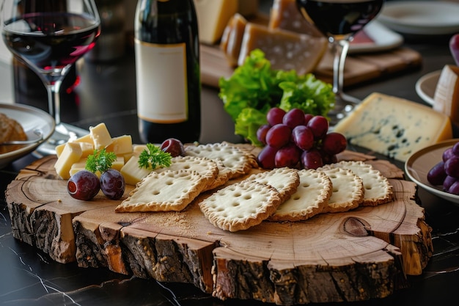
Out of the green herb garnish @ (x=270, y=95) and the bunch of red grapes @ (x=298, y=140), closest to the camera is the bunch of red grapes.
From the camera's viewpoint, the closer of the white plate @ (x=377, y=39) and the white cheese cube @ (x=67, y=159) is the white cheese cube.
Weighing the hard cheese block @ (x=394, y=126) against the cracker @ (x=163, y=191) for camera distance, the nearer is the cracker.
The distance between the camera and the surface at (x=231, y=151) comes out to 1087mm.
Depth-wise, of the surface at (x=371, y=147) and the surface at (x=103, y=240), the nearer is the surface at (x=103, y=240).
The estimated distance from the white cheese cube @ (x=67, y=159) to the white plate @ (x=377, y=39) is 641mm.
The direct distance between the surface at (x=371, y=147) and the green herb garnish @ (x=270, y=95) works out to 130mm.
